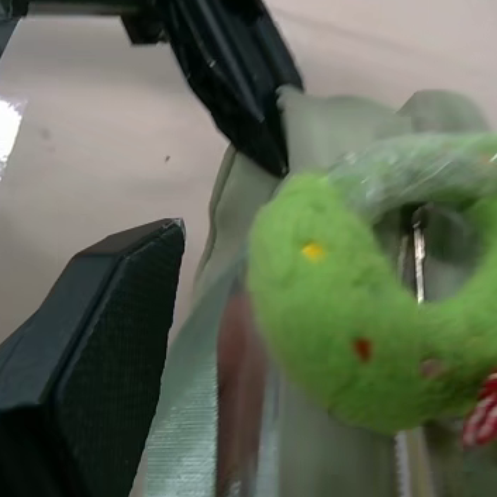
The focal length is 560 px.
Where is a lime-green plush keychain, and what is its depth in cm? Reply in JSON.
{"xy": [392, 362], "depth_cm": 10.0}
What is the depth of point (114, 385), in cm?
6.9
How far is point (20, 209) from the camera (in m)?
0.277
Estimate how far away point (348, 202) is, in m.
0.112
